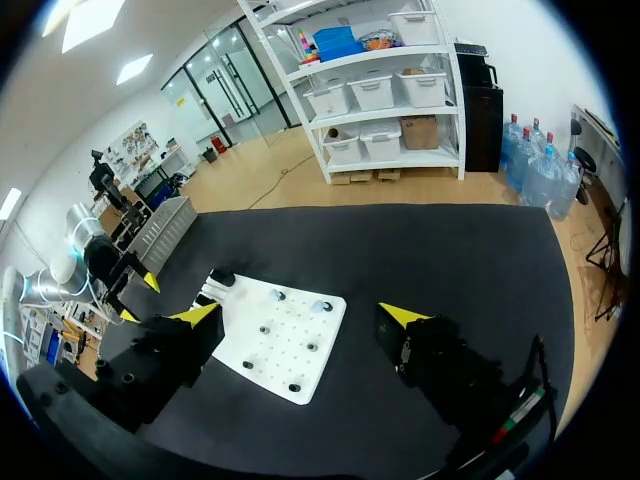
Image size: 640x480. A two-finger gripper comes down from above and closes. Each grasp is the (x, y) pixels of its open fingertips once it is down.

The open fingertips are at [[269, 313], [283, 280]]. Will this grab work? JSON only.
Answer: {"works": true}

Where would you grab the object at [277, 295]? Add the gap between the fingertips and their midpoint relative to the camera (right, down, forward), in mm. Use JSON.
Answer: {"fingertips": [[274, 306], [283, 287]], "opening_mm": 35, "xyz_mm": [-44, 99, 317]}

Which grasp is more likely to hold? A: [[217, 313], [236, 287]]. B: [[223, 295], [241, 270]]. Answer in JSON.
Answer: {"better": "B", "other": "misses"}

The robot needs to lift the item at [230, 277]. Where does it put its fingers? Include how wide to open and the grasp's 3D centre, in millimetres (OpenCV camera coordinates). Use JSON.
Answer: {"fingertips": [[213, 282], [239, 280]], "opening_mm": 71, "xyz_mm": [-156, 94, 380]}

